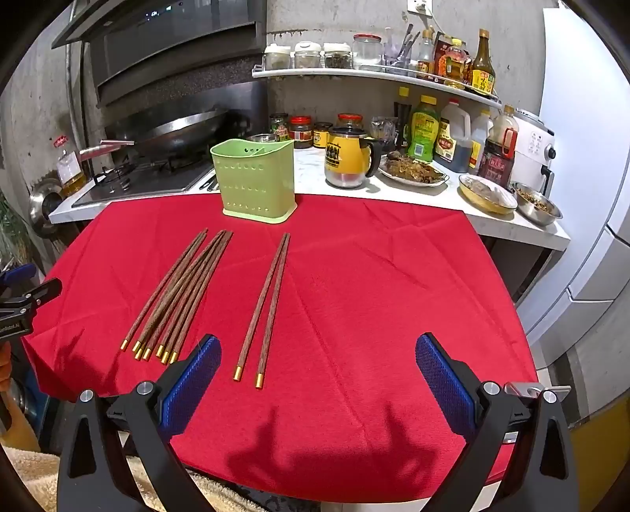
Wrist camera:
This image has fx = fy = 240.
Query: How far is pixel (320, 261) from where the picture was taken in centimetres?
Result: 35.7 cm
Query: distance between pixel (456, 316) and pixel (390, 455) in centimetres?
Result: 19.6 cm
Query: Tell me the distance from the viewpoint to pixel (142, 115). Report lengths in centimetres.
Result: 71.5 cm
Query: What is the direct line distance between pixel (320, 261) and pixel (391, 248) in centimetres?
Result: 12.0 cm
Query: Is pixel (427, 96) at less than 90 cm from the camera? True or false?
Result: True
Query: Say the depth of pixel (391, 248). Report lengths in centimetres.
Result: 37.9 cm
Query: Tell me which of pixel (428, 420) and pixel (456, 316) sits nearer to the lens.
Result: Pixel (428, 420)
Query: Estimate the distance from the camera to pixel (390, 455). Report lengths in centimetres.
Result: 17.1 cm
